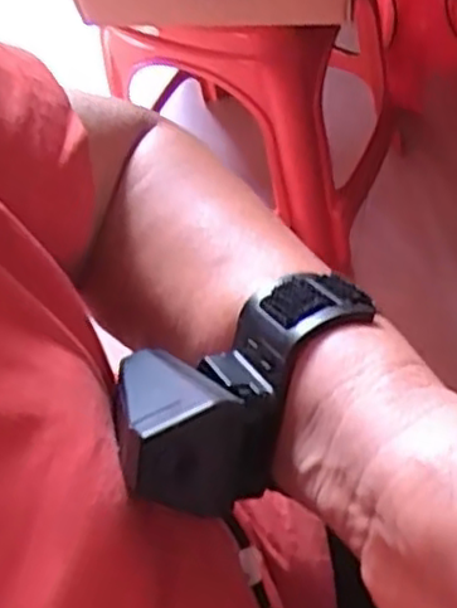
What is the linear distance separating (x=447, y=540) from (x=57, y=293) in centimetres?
14.8

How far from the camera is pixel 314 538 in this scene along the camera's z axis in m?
0.427

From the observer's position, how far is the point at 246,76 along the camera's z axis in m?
0.864

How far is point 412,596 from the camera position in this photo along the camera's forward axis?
206mm

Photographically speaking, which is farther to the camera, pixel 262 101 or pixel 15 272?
pixel 262 101

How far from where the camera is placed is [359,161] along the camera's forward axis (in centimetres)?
129.4

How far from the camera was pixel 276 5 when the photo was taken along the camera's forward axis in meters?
0.780

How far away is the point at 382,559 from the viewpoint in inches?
8.33

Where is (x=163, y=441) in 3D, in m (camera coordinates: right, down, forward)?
(-0.017, 0.036, 0.226)

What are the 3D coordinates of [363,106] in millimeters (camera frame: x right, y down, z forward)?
(206, -304, 1227)

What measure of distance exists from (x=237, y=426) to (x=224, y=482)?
0.016m

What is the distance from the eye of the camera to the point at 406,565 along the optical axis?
20.2cm

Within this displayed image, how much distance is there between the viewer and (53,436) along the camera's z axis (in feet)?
0.770

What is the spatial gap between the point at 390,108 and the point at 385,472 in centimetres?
109.4

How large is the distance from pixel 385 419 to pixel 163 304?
11.9 cm

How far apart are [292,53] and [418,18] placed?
15.45 inches

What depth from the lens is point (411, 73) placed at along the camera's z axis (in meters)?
1.222

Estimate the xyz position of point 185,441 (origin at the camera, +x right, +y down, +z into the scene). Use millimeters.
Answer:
(-11, 37, 229)

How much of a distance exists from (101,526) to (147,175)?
6.13 inches
